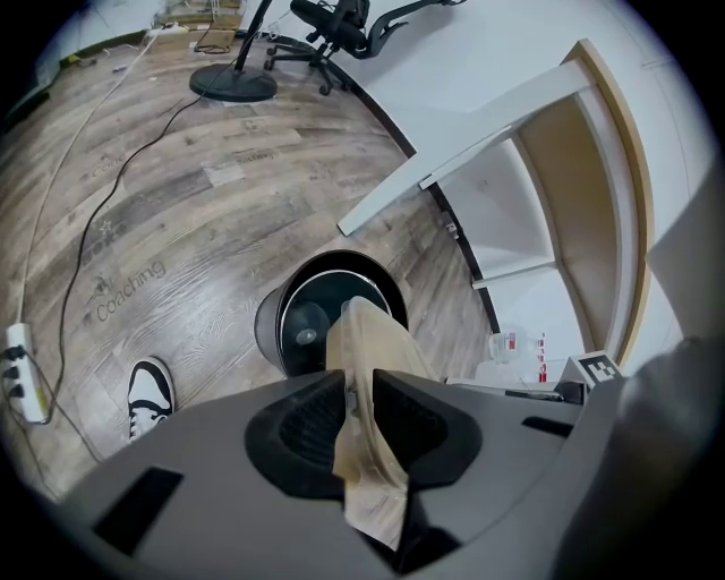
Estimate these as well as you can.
deeper object, the surface at (442, 231) vs the bin	the surface at (442, 231)
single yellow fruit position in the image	not in the image
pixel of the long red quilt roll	not in view
distance camera to the surface at (357, 203)	72.1 cm
